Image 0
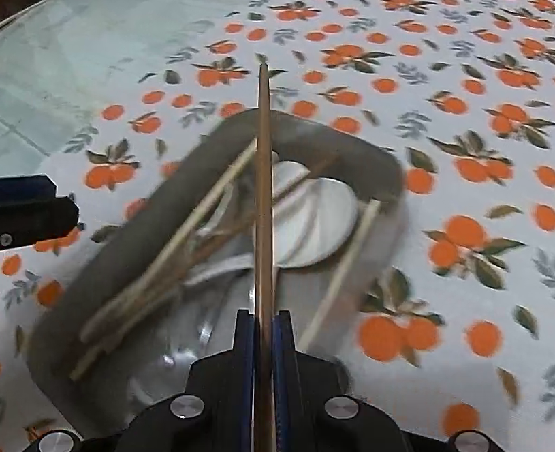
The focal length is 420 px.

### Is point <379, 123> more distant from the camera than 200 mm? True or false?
true

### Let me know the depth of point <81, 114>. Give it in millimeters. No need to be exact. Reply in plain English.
Approximately 390 mm.

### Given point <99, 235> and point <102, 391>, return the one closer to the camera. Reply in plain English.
That's point <102, 391>.

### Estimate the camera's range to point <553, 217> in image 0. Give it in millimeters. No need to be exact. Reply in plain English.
Looks like 242 mm.

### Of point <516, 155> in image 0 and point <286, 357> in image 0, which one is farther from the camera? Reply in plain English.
Point <516, 155> in image 0 is deeper.

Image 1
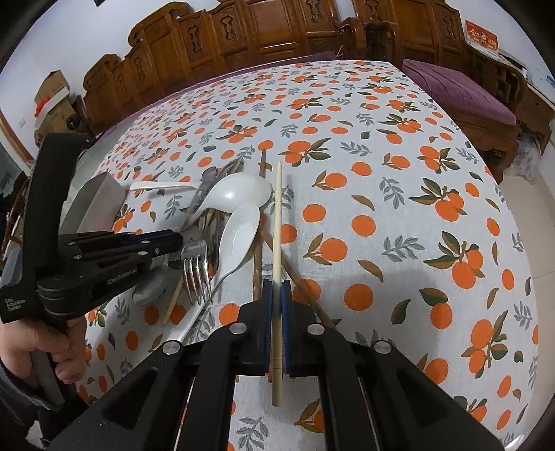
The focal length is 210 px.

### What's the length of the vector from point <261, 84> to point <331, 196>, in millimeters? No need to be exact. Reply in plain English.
Close to 376 mm.

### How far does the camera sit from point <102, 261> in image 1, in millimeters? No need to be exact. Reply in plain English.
101 mm from the camera.

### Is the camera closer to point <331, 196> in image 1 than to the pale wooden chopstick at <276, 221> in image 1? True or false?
false

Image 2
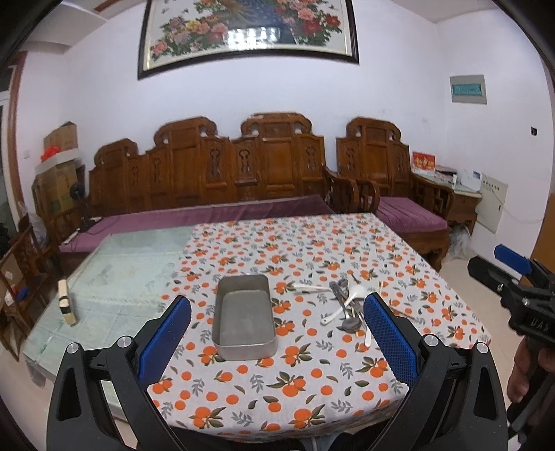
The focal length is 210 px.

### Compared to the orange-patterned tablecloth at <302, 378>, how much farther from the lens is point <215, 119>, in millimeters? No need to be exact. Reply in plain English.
1062 mm.

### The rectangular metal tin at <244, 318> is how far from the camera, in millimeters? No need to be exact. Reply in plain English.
The depth is 455 mm.

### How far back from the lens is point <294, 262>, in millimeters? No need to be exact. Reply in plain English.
651 mm or so.

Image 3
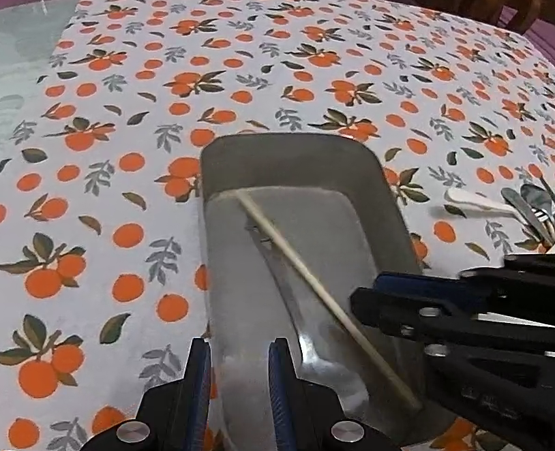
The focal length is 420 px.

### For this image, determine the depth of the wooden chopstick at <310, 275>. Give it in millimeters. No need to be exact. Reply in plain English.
Approximately 275 mm.

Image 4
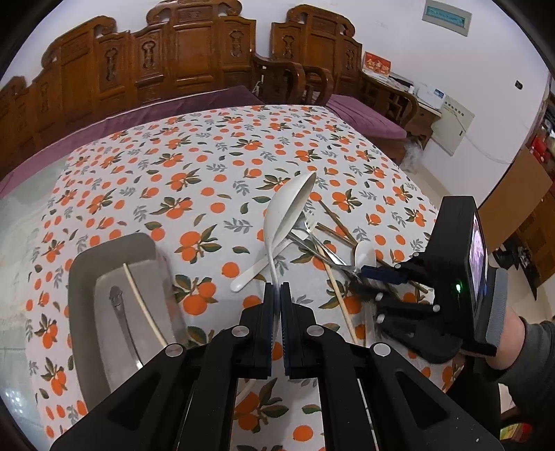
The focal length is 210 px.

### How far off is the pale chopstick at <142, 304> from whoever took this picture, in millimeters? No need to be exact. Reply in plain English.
That's 199 mm.

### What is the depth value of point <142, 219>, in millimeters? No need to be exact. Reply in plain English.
The camera is 270 mm from point <142, 219>.

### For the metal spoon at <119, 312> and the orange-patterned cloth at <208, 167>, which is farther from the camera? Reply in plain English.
That's the orange-patterned cloth.

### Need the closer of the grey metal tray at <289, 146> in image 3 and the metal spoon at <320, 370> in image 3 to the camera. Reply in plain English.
The metal spoon is nearer the lens.

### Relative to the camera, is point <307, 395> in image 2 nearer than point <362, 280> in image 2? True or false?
true

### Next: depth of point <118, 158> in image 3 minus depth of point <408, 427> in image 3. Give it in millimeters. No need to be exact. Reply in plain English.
by 103 mm

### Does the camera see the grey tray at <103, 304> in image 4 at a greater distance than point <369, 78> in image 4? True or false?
false

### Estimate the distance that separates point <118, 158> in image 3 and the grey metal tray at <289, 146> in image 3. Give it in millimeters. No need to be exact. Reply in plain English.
About 144 mm.

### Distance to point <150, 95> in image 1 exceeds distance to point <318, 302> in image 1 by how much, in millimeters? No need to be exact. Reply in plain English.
Roughly 922 mm.

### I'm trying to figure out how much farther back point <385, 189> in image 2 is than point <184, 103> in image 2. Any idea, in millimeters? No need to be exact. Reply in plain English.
It's 277 mm deeper.

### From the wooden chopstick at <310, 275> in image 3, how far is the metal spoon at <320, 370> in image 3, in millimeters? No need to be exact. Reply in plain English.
Just about 66 mm.

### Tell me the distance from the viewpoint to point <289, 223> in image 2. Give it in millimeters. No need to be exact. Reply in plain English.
909 mm from the camera.

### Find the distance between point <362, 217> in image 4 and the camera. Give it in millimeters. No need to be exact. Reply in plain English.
Around 333 mm.

